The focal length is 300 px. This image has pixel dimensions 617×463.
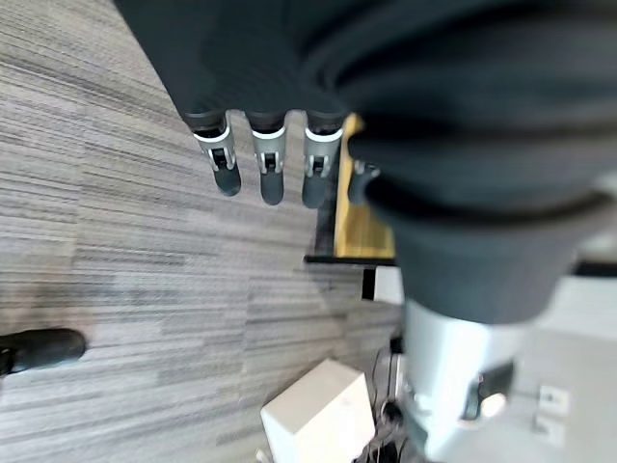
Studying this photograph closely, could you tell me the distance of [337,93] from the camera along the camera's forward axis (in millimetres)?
63

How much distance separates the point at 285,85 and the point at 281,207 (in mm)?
708

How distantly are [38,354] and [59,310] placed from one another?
0.07 m

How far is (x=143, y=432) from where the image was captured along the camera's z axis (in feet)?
1.96

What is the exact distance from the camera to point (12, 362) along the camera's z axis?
0.44 metres

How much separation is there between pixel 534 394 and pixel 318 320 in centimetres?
86.9

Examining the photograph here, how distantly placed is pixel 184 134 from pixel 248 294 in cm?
37.6

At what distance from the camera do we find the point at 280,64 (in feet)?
0.21

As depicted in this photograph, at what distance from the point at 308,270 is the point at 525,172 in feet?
2.59

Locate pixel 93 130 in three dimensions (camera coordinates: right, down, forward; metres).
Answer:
(-0.388, -0.209, 0.523)

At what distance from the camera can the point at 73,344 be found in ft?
1.68

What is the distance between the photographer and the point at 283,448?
0.72m

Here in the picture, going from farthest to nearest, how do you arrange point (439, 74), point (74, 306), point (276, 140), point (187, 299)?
point (187, 299) > point (74, 306) > point (276, 140) > point (439, 74)

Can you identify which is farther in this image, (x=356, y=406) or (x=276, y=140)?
(x=356, y=406)

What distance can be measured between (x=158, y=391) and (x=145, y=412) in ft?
0.14

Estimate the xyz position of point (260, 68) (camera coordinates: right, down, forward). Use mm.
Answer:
(-12, -41, 67)

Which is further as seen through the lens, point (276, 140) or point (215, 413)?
point (215, 413)

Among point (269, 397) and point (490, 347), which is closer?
point (490, 347)

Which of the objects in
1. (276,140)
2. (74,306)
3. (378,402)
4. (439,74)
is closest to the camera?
(439,74)

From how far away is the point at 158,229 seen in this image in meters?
0.59

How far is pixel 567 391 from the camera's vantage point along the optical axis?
1010 millimetres

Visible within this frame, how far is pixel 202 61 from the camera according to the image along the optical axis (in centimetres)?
6.8

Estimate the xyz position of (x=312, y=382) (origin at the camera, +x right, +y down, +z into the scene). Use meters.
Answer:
(-0.008, 0.349, 0.794)
